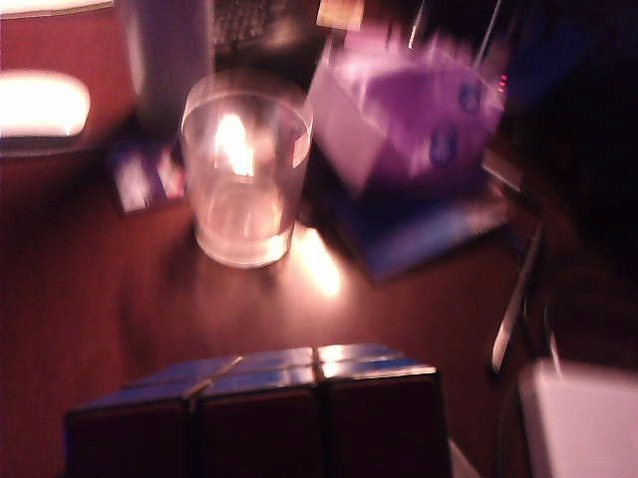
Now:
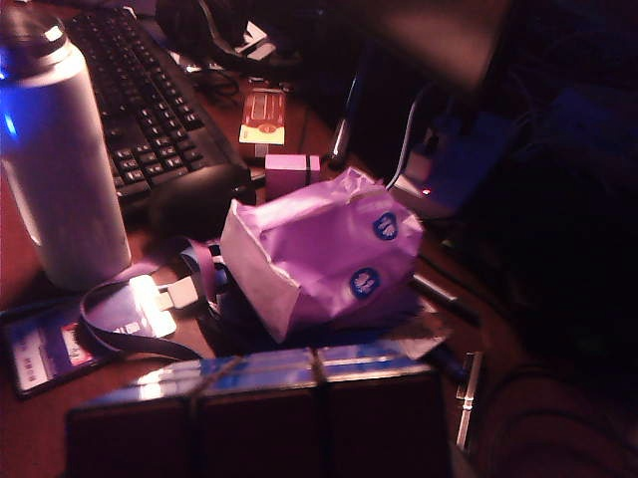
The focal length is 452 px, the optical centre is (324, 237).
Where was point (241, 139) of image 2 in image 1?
[319, 19]
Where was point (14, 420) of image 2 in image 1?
[117, 231]
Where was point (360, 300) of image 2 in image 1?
[436, 168]
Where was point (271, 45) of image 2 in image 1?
out of view
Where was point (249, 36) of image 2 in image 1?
out of view
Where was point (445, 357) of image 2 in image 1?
[506, 234]
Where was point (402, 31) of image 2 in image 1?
out of view
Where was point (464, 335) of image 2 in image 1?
[525, 220]
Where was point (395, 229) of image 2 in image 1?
[477, 105]
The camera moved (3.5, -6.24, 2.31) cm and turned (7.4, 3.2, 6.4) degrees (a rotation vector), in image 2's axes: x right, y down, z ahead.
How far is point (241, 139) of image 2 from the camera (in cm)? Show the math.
In image 1: (319, 19)
Lens distortion: small
Without the rotation = (319, 19) rotated by (-7.4, -3.2, -6.4) degrees = (275, 90)
Shift in y = 90 - 139 = -49 px
Pixels from centre = 90 - 237 = -147 px
Depth = (focal length × move down - pixels from centre × move ahead) / shift = (452 × (-6.24) - (-147) × 2.31) / (-49) = (-2820.48 - (-339.57)) / (-49) = -2480.91 / (-49) = 50.6 cm
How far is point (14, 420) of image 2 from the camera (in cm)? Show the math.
In image 1: (117, 231)
Lens distortion: small
Without the rotation = (117, 231) rotated by (-7.4, -3.2, -6.4) degrees = (87, 316)
Shift in y = 316 - 420 = -104 px
Pixels from centre = 316 - 237 = 79 px
Depth = (focal length × move down - pixels from centre × move ahead) / shift = (452 × (-6.24) - 79 × 2.31) / (-104) = (-2820.48 - 182.49) / (-104) = -3002.97 / (-104) = 28.9 cm
